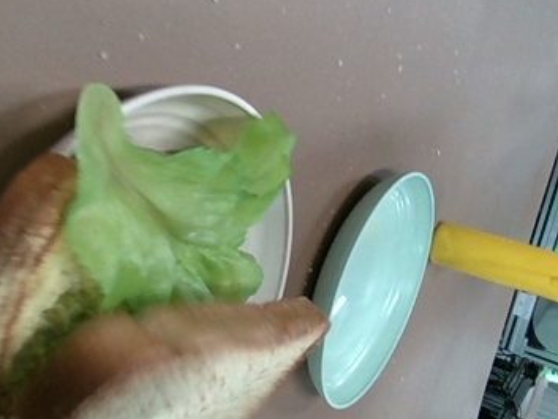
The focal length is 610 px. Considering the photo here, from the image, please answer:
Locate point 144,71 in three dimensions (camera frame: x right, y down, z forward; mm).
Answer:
(-55, -56, 245)

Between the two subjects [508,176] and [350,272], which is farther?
[508,176]

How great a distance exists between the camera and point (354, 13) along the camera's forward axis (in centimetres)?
38.7

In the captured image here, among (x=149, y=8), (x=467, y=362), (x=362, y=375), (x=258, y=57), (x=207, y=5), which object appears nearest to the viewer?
(x=149, y=8)

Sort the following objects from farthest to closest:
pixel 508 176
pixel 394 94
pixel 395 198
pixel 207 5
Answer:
pixel 508 176 → pixel 395 198 → pixel 394 94 → pixel 207 5

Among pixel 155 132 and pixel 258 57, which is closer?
pixel 155 132

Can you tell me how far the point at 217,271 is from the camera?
0.816 feet

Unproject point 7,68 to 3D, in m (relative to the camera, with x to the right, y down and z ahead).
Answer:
(-0.088, -0.046, 0.192)

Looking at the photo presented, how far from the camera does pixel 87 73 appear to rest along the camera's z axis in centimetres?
22.1

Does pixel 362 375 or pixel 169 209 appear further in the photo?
pixel 362 375

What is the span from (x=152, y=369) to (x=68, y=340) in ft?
0.086

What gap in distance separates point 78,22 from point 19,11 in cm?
2.4

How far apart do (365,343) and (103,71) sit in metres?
0.402

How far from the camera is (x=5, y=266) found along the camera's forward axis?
158 mm

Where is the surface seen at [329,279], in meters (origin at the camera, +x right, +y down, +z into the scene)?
(0.034, 0.048, 0.430)

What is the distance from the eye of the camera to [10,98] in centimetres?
19.6

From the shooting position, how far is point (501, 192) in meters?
0.952

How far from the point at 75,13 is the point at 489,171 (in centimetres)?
71.3

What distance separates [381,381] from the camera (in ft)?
2.243

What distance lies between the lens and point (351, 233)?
0.434m

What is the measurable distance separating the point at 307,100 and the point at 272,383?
19.0cm

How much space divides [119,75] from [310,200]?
19.6cm

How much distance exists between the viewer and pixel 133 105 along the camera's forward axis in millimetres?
206
